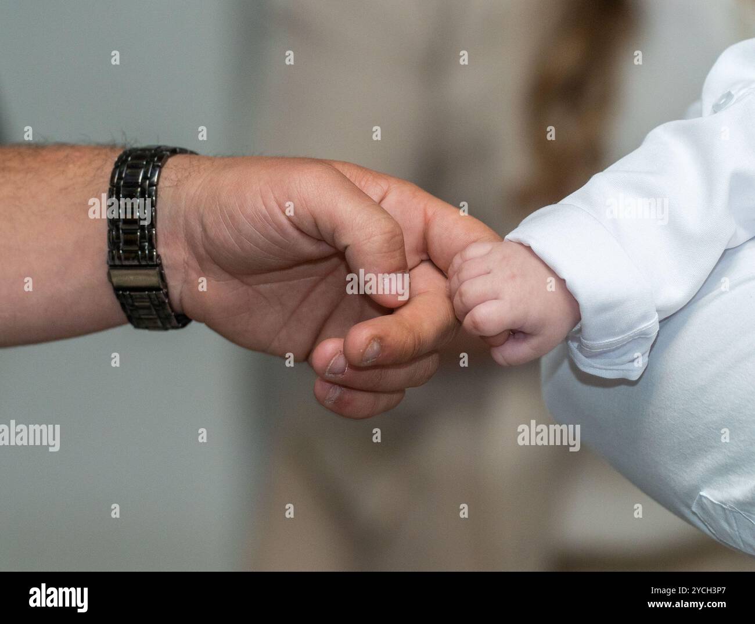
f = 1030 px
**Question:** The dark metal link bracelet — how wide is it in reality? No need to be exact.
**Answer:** 2cm.

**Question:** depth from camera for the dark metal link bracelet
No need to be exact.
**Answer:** 37cm.

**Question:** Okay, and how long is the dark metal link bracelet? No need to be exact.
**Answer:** 7cm.

